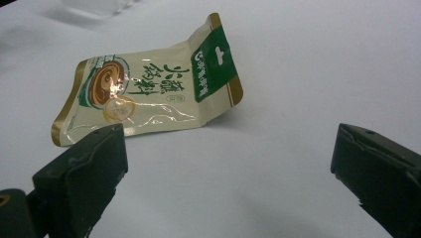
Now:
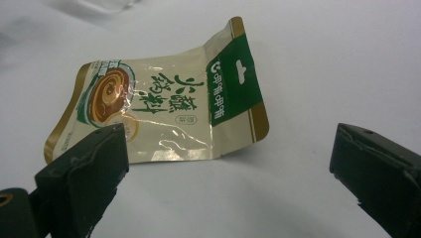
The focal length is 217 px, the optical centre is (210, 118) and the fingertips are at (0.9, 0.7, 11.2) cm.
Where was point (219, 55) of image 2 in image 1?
[201, 45]
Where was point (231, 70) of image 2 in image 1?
[212, 56]
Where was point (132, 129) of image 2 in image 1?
[129, 108]
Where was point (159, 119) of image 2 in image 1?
[152, 99]
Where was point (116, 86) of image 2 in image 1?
[113, 75]
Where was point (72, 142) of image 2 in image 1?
[77, 123]
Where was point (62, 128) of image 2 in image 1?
[65, 113]
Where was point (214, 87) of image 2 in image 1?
[198, 72]
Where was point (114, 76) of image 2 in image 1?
[110, 68]
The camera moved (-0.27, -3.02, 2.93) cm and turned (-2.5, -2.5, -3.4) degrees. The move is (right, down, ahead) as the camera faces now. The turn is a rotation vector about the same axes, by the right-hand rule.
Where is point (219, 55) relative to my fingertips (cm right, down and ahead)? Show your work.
Same point in image 1: (201, 45)
Lens distortion: small
Corrected for the turn = (201, 45) rotated by (2.5, 2.5, 3.4) degrees = (215, 34)
Parallax in y = 34 - 55 = -21 px
Pixels from centre = 34 - 118 = -84 px
Depth = (focal length * move down - pixels from centre * move ahead) / parallax = (217 * (-3.02) - (-84) * 2.93) / (-21) = (-655.34 - (-246.12)) / (-21) = -409.22 / (-21) = 19.5 cm
Right of the camera: about 0.9 cm
Down from the camera: about -5.8 cm
Offset = (right, down, depth) - fingertips = (0.9, -5.8, 19.5) - (0.9, 0.7, 11.2) = (0.0, -6.5, 8.3) cm
Between the fingers? no
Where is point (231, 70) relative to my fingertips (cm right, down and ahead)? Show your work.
Same point in image 1: (212, 56)
Lens distortion: small
Corrected for the turn = (212, 56) rotated by (2.5, 2.5, 3.4) degrees = (226, 46)
Parallax in y = 46 - 70 = -24 px
Pixels from centre = 46 - 118 = -72 px
Depth = (focal length * move down - pixels from centre * move ahead) / parallax = (217 * (-3.02) - (-72) * 2.93) / (-24) = (-655.34 - (-210.96)) / (-24) = -444.38 / (-24) = 18.5 cm
Right of the camera = (x - centre x) * depth / focal length = (231 - 210) * 18.5 / 217 = 1.8 cm
Down from the camera = (y - centre y) * depth / focal length = (70 - 118) * 18.5 / 217 = -4.1 cm
Offset = (right, down, depth) - fingertips = (1.8, -4.1, 18.5) - (0.9, 0.7, 11.2) = (0.9, -4.8, 7.3) cm
Between the fingers? no
